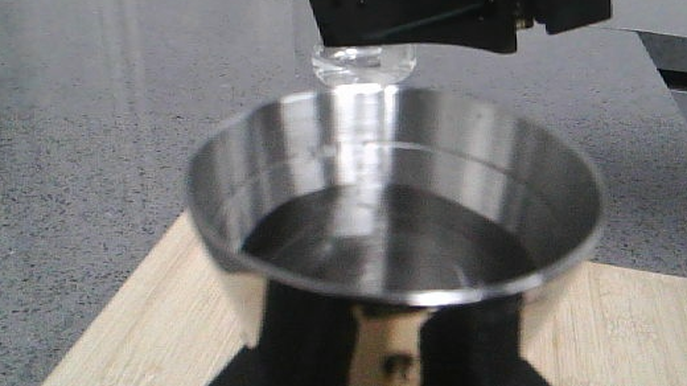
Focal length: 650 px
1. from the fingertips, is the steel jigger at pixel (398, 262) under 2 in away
yes
